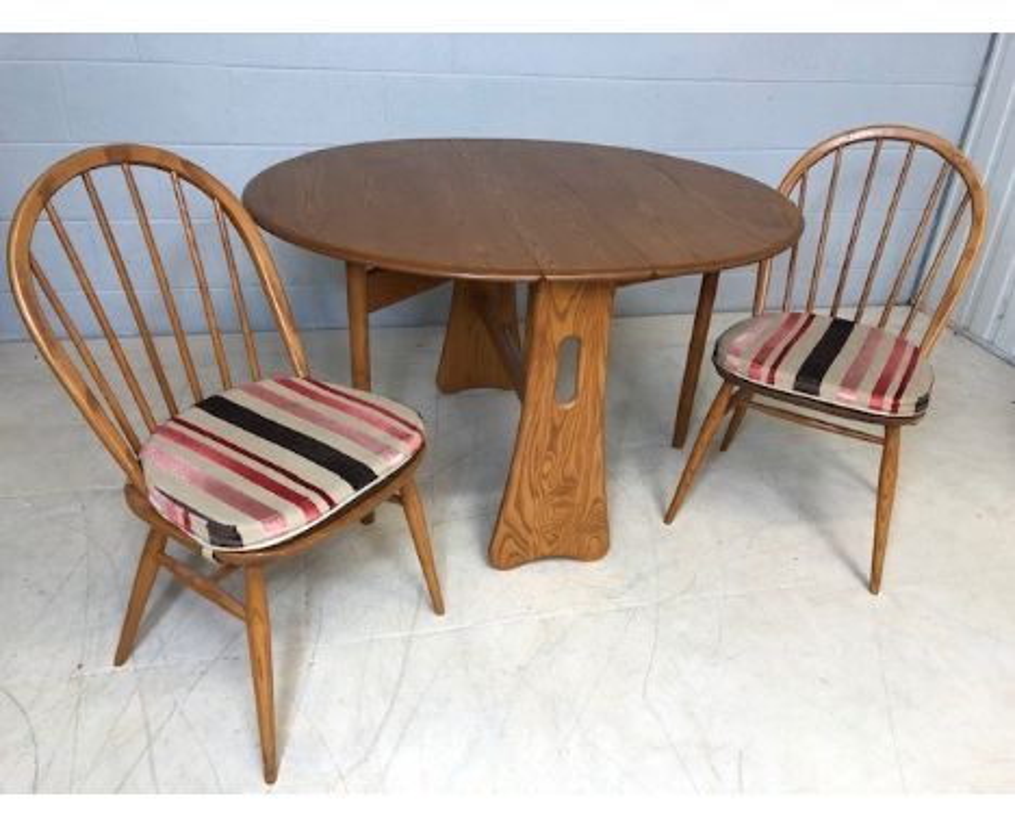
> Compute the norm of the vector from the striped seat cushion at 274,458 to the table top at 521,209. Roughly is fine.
60 centimetres.
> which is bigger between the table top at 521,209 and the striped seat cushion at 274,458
The table top.
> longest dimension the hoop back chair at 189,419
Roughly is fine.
100 centimetres.
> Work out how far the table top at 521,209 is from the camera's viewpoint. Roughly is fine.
190 centimetres.
